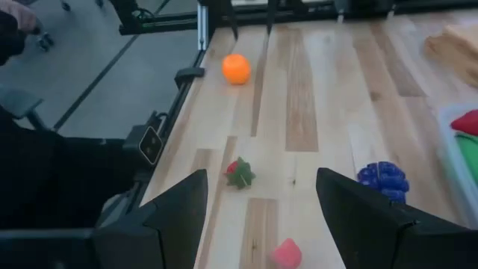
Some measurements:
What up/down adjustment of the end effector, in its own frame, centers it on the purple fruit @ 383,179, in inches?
down by 2.9 in
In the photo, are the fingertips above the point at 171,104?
no
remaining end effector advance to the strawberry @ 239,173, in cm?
~16.9 cm
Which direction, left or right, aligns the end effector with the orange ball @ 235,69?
left
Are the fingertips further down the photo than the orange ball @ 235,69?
yes
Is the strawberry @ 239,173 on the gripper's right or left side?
left
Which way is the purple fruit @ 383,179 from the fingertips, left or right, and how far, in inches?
right by 5.4 in
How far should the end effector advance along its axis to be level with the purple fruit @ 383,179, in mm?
~123 mm
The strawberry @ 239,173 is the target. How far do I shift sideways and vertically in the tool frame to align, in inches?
left by 0.5 in, then down by 3.6 in
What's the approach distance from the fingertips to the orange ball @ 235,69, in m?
~0.356 m
